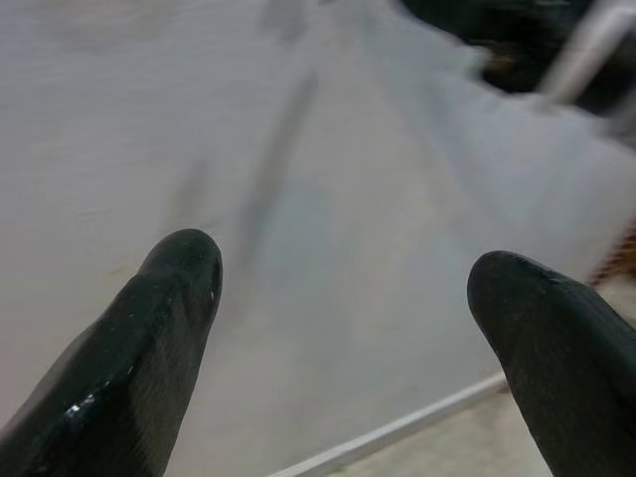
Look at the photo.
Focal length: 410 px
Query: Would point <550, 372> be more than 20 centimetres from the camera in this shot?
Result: No.
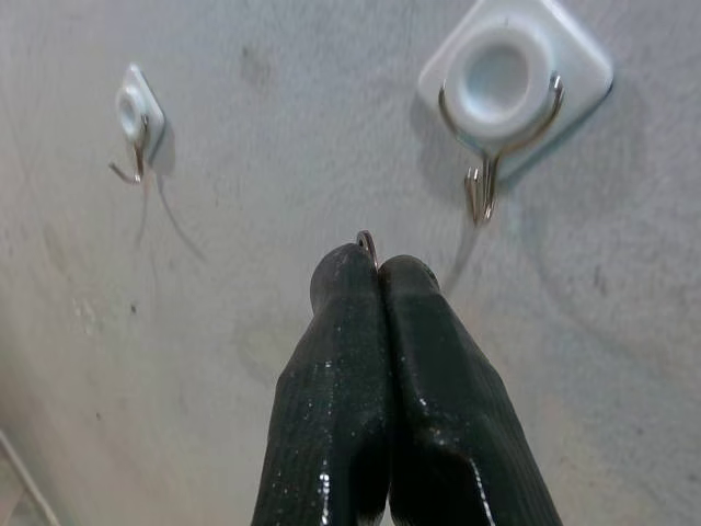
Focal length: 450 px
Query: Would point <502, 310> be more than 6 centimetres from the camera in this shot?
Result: Yes.
